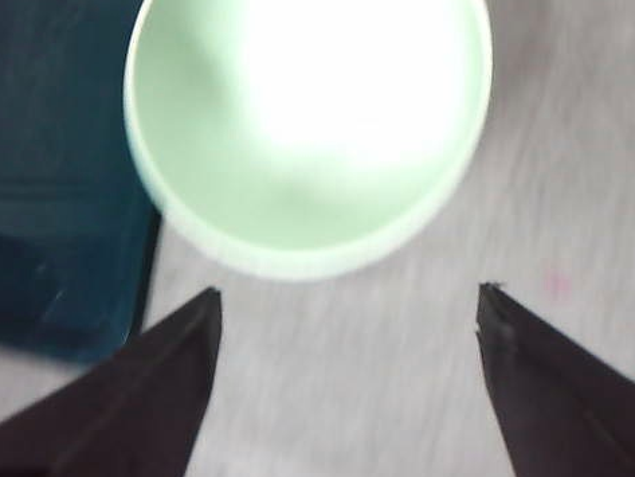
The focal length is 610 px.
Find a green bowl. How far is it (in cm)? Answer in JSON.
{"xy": [306, 83], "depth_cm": 27.3}
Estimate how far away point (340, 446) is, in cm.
25.5
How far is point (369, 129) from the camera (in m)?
0.263
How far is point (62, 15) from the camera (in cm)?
30.4
